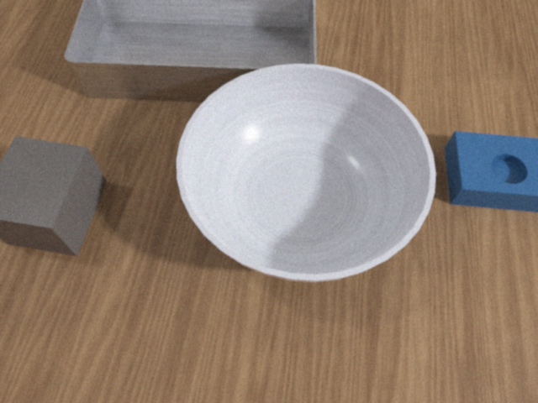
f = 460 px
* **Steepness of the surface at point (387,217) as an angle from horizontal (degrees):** 48
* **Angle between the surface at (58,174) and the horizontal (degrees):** 0
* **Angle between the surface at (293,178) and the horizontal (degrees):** 0
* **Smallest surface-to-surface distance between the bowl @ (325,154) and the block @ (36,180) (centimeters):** 6
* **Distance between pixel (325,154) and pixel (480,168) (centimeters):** 10
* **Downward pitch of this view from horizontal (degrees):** 61
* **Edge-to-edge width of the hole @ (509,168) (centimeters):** 2
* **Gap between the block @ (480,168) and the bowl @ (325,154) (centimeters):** 3
